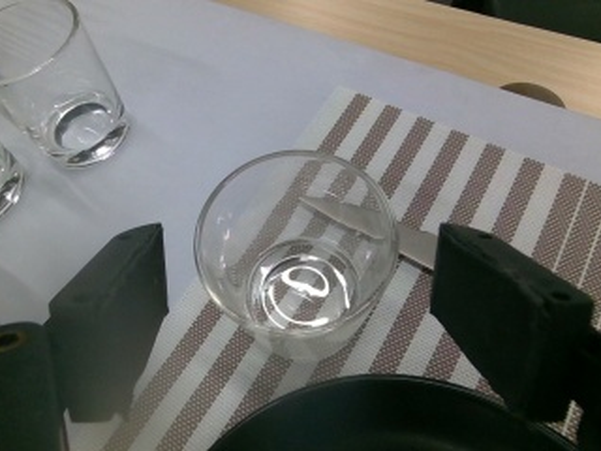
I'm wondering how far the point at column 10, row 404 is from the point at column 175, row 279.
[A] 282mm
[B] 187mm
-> [B]
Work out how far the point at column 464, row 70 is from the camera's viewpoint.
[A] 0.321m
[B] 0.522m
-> [A]
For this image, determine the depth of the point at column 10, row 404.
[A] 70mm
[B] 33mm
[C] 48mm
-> [C]
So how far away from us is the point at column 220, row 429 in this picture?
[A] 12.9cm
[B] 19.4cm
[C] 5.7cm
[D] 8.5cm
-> [B]
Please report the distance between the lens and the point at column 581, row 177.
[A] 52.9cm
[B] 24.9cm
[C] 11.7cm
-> [B]
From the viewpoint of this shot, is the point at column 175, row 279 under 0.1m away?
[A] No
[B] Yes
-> [A]
